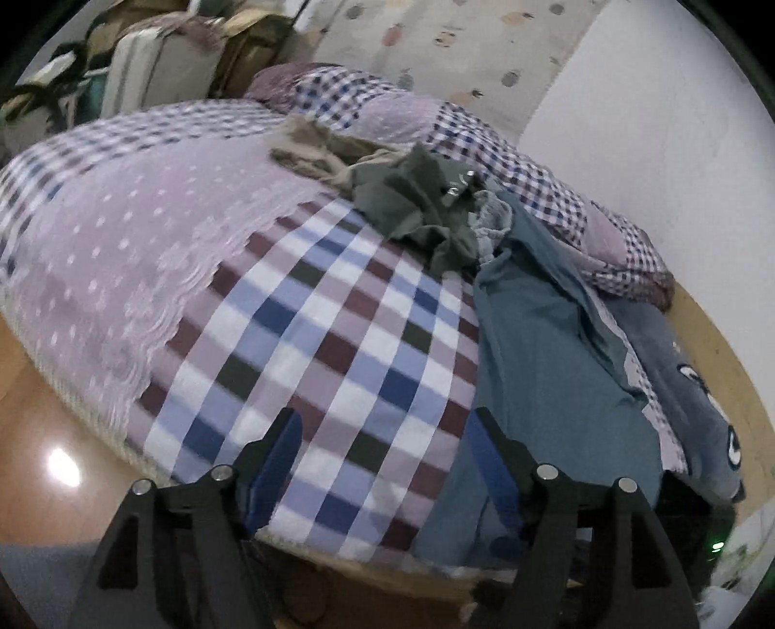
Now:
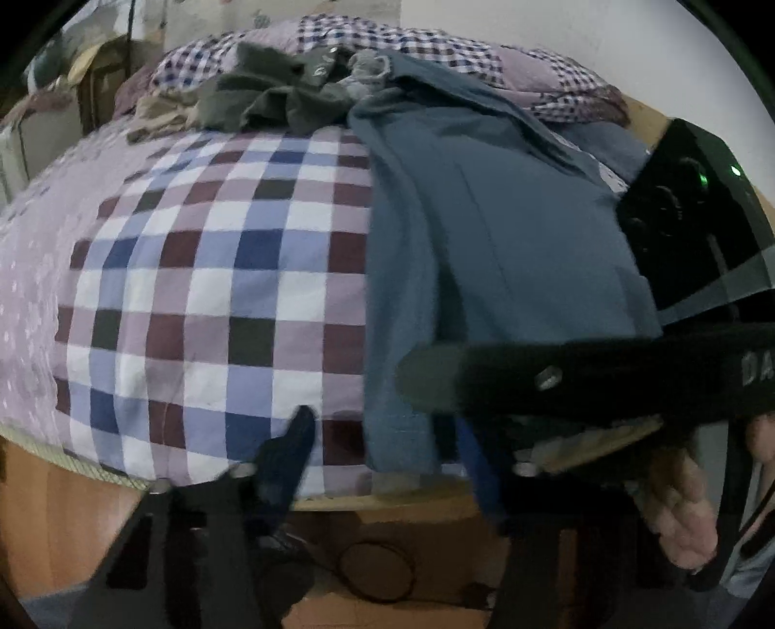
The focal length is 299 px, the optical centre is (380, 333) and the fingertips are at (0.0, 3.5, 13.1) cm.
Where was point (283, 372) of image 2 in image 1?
[381, 480]
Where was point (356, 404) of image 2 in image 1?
[421, 517]
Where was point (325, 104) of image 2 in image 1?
[463, 257]
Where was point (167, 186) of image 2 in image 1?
[326, 270]
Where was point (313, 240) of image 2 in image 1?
[436, 401]
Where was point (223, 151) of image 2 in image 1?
[375, 258]
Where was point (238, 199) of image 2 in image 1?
[390, 332]
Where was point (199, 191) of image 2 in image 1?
[357, 300]
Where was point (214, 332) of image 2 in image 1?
[344, 434]
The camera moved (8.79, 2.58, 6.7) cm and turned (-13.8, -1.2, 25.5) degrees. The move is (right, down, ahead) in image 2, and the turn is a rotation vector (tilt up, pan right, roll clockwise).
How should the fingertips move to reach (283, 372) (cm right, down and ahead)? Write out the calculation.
Same point in image 1: (381, 480)
Lens distortion: too large to triangulate
Estimated depth ~ 14.1 cm
Right of the camera ~ -4.8 cm
Down from the camera ~ 1.9 cm
From the fingertips = (right, down, depth) - fingertips = (-4.8, 1.9, 14.1) - (0.0, 3.5, 13.1) = (-4.8, -1.6, 1.0) cm
Would the fingertips close on that exact spot? maybe
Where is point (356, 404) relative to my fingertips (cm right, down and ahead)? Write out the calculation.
Same point in image 1: (421, 517)
Lens distortion: too large to triangulate
Estimated depth ~ 14.4 cm
Right of the camera = (x - centre x) * depth / focal length = (356 - 380) * 14.4 / 299 = -1.2 cm
Down from the camera = (y - centre y) * depth / focal length = (404 - 333) * 14.4 / 299 = 3.4 cm
From the fingertips = (right, down, depth) - fingertips = (-1.2, 3.4, 14.4) - (0.0, 3.5, 13.1) = (-1.2, -0.1, 1.3) cm
Would the fingertips close on that exact spot? maybe
